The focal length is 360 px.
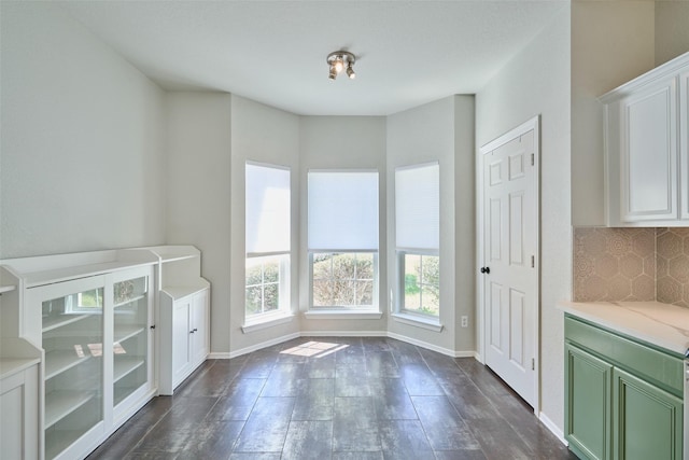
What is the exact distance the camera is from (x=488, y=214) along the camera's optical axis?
11.7ft

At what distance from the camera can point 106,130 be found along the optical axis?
285cm

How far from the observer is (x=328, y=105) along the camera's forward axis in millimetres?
4238

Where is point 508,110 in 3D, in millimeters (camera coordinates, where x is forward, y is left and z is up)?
(3133, -1428, 1040)

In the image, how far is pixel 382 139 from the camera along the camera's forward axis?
4.64 metres

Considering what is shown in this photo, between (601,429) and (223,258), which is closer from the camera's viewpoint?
(601,429)

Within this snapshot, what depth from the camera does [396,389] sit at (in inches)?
122

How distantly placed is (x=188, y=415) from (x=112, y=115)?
7.99 ft

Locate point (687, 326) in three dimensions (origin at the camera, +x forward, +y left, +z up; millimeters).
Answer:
(1694, -1613, -456)

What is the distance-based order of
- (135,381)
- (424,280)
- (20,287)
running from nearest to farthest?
1. (20,287)
2. (135,381)
3. (424,280)

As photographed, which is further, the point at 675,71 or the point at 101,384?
the point at 101,384

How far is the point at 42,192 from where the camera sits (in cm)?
223

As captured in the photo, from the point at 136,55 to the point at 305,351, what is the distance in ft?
10.8

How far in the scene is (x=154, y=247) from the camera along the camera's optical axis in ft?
11.6

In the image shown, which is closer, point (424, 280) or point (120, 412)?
point (120, 412)

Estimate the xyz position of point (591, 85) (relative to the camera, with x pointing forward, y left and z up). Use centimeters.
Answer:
(228, -157, 91)

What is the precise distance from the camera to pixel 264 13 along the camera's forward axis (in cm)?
246

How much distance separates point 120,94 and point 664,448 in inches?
163

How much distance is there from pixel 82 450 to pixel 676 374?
3079mm

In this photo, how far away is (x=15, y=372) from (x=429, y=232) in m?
3.62

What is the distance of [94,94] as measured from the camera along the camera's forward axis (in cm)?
271

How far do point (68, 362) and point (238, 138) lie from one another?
260cm

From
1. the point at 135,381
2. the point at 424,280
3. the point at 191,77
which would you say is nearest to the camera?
the point at 135,381
